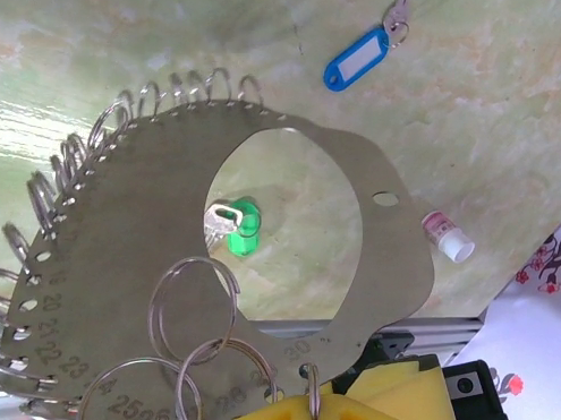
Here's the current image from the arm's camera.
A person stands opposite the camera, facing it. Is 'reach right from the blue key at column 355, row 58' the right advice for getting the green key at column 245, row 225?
Yes

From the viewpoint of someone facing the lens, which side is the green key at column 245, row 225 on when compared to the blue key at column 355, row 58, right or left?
Right

